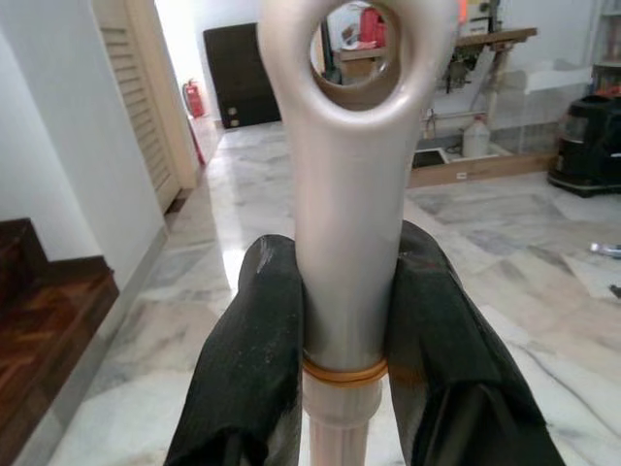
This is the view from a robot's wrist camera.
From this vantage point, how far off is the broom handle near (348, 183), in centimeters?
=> 6.5 cm.
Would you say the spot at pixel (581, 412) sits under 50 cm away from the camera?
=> No.
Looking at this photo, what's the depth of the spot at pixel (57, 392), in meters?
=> 0.958 m.
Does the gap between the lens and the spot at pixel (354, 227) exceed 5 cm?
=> Yes.
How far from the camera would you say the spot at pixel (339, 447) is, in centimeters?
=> 11.1 cm.
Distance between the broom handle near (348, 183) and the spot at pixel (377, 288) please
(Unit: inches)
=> 0.9 in.
